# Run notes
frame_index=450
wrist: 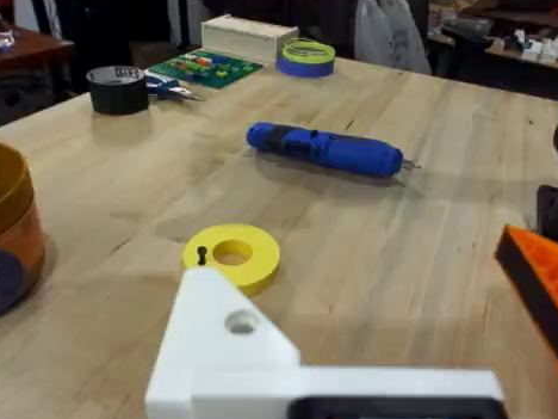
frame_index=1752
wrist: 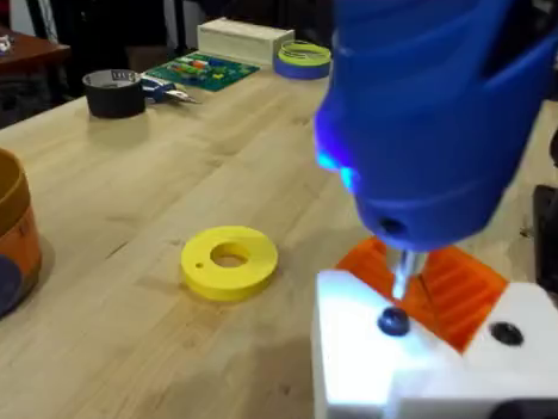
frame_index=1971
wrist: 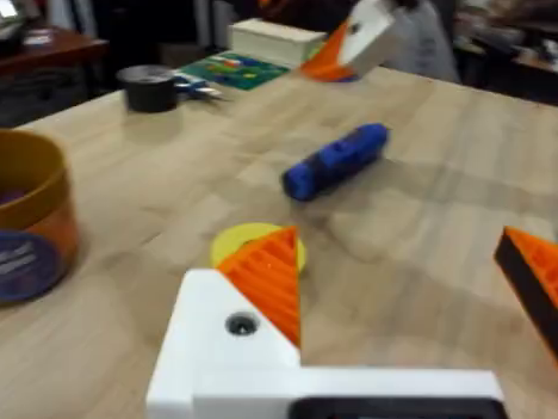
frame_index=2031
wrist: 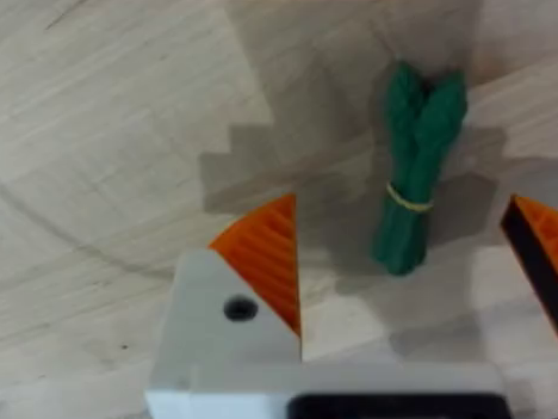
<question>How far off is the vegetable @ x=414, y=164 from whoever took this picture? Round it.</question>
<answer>18 centimeters</answer>
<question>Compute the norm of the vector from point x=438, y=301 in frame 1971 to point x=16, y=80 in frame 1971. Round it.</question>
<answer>377 centimeters</answer>
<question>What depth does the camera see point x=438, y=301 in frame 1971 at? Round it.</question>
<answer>39 centimeters</answer>
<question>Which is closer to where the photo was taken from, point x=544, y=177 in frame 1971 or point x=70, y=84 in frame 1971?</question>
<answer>point x=544, y=177 in frame 1971</answer>
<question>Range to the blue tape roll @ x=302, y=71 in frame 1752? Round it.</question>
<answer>86 centimeters</answer>
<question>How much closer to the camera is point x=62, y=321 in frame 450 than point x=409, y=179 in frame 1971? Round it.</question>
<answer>22 centimeters</answer>
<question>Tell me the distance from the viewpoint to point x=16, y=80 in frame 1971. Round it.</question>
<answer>334 centimeters</answer>
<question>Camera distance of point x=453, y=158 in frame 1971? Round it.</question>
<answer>63 centimeters</answer>
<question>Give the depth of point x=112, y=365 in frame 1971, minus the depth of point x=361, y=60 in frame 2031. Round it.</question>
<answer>14 centimeters</answer>
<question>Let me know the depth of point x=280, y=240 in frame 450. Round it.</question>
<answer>45 centimeters</answer>
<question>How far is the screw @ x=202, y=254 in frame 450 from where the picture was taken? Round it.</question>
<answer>40 centimeters</answer>
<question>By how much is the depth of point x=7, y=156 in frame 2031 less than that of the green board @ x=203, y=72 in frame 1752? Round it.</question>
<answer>65 centimeters</answer>
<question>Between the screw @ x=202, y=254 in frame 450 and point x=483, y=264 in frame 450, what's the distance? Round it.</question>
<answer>28 centimeters</answer>
